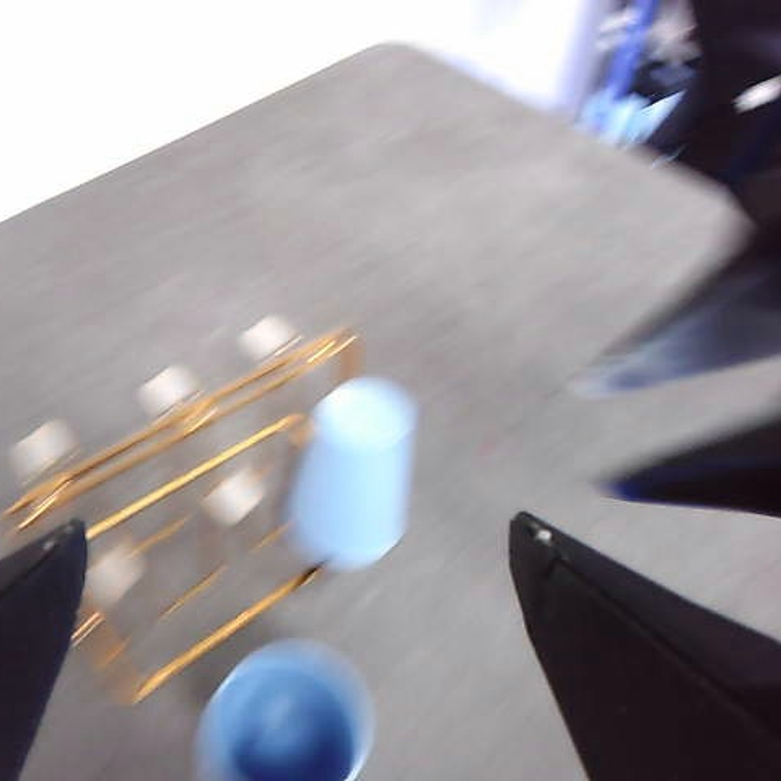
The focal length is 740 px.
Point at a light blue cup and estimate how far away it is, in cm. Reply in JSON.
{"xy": [350, 488], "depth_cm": 46.7}
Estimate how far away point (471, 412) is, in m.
0.645
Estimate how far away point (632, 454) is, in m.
0.617
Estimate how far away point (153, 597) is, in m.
0.543
